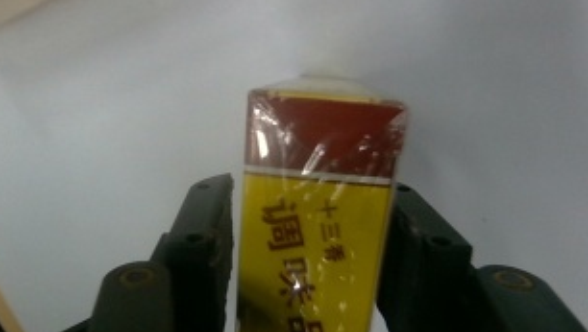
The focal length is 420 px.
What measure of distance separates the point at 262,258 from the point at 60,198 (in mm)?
163

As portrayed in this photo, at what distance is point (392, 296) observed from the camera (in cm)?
8.6

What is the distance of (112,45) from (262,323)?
0.149 meters

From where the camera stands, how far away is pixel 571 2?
171 millimetres

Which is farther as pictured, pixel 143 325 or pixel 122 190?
pixel 122 190

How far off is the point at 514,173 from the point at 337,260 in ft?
0.466

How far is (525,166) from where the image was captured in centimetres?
18.7

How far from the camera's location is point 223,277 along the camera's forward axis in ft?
0.270

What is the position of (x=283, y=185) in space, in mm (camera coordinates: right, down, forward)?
(-2, 3, 74)

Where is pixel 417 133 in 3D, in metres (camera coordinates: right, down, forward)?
(0.052, -0.014, 0.185)

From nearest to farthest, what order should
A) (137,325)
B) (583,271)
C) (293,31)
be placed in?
1. (137,325)
2. (293,31)
3. (583,271)

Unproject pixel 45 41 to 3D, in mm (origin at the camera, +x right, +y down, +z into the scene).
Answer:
(-110, -55, 178)

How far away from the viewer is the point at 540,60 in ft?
0.580

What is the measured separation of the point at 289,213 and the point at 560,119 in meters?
0.155

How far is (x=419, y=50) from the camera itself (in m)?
0.177

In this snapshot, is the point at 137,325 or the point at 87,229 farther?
the point at 87,229

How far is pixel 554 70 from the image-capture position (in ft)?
0.582

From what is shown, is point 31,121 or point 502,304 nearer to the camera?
point 502,304

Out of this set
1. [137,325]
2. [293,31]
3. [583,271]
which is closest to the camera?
[137,325]

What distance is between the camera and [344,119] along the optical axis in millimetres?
73

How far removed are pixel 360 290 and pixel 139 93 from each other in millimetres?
145

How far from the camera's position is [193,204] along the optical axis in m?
0.091

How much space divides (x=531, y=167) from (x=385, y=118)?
0.143m
